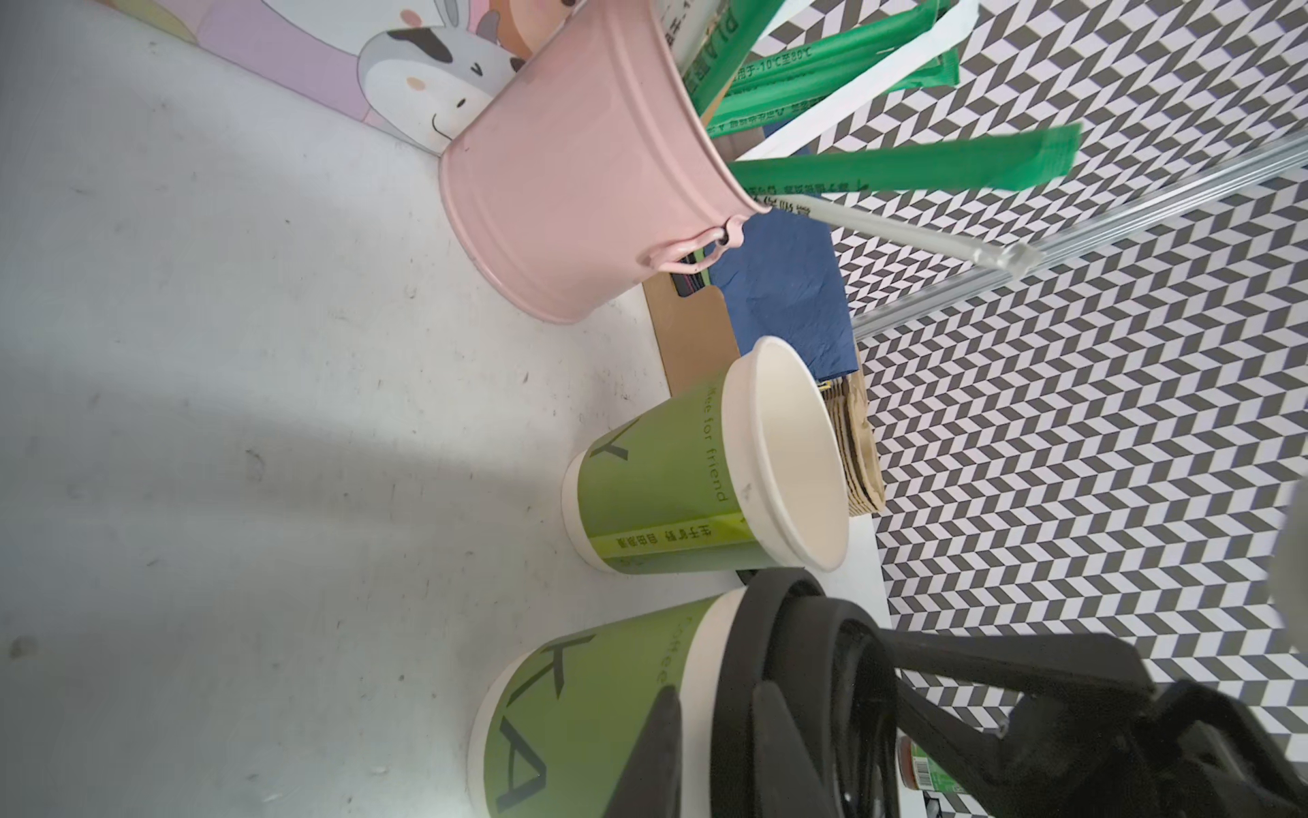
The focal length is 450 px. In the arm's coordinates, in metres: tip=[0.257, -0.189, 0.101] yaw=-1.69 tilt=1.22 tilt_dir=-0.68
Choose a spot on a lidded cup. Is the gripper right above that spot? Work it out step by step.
Lidded cup: at (566, 707)
Spot straight below the gripper: (431, 691)
Gap right in the picture ≈ 0.021 m
Gap up in the picture ≈ -0.005 m
Picture right, in the arm's axes = (cos(yaw), sin(yaw)) = (cos(-1.69), sin(-1.69)) = (-0.119, -0.993)
Picture up, in the arm's axes = (-sin(yaw), cos(yaw)) = (0.993, -0.119)
Move = gap right × picture right + gap up × picture up = 0.021 × (-0.119, -0.993) + (-0.005) × (0.993, -0.119) = (-0.007, -0.020) m
Target = tip + move = (0.257, -0.189) + (-0.007, -0.020) = (0.250, -0.209) m
Distance to move = √((-0.007)² + (-0.020)²) = 0.021 m
Lined up (within 0.02 m)? 0.021 ≥ 0.02, so no
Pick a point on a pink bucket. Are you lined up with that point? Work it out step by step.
Pink bucket: at (588, 185)
Spot straight below the gripper: (431, 691)
Gap right in the picture ≈ -0.014 m (measured parallel to the ground, though from here the point appears right of the landing spot)
Gap up in the picture ≈ 0.166 m
Picture right, in the arm's axes = (cos(yaw), sin(yaw)) = (cos(-1.69), sin(-1.69)) = (-0.119, -0.993)
Picture up, in the arm's axes = (-sin(yaw), cos(yaw)) = (0.993, -0.119)
Move = gap right × picture right + gap up × picture up = -0.014 × (-0.119, -0.993) + 0.166 × (0.993, -0.119) = (0.167, -0.006) m
Target = tip + move = (0.257, -0.189) + (0.167, -0.006) = (0.424, -0.195) m
Distance to move = √(0.167² + (-0.006)²) = 0.167 m
Lined up (within 0.02 m)? 0.167 ≥ 0.02, so no
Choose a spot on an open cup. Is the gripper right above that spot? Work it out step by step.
Open cup: at (665, 481)
Spot straight below the gripper: (431, 691)
Gap right in the picture ≈ 0.047 m
Gap up in the picture ≈ 0.070 m
Picture right, in the arm's axes = (cos(yaw), sin(yaw)) = (cos(-1.69), sin(-1.69)) = (-0.119, -0.993)
Picture up, in the arm's axes = (-sin(yaw), cos(yaw)) = (0.993, -0.119)
Move = gap right × picture right + gap up × picture up = 0.047 × (-0.119, -0.993) + 0.070 × (0.993, -0.119) = (0.064, -0.055) m
Target = tip + move = (0.257, -0.189) + (0.064, -0.055) = (0.321, -0.244) m
Distance to move = √(0.064² + (-0.055)²) = 0.084 m
Lined up (within 0.02 m)? 0.084 ≥ 0.02, so no
